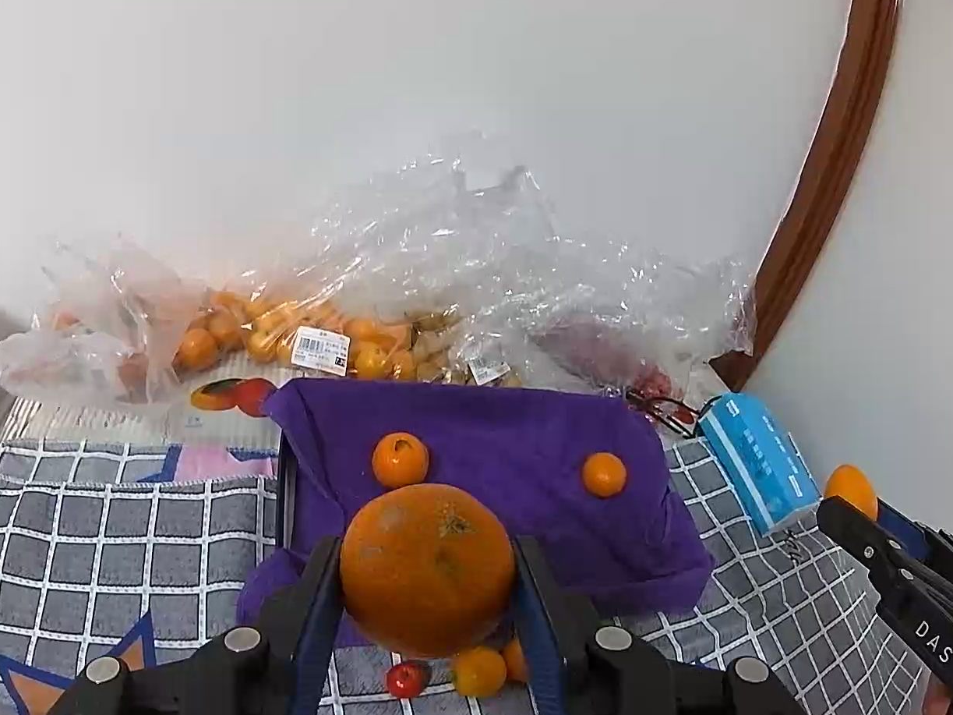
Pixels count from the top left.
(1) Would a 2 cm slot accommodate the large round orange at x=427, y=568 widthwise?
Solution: no
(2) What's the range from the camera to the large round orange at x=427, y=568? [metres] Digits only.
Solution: 0.096
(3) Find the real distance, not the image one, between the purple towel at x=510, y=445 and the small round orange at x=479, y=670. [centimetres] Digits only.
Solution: 21.1
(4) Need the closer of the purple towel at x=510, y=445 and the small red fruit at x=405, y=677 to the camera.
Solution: small red fruit
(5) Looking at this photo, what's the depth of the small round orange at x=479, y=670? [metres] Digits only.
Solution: 0.259
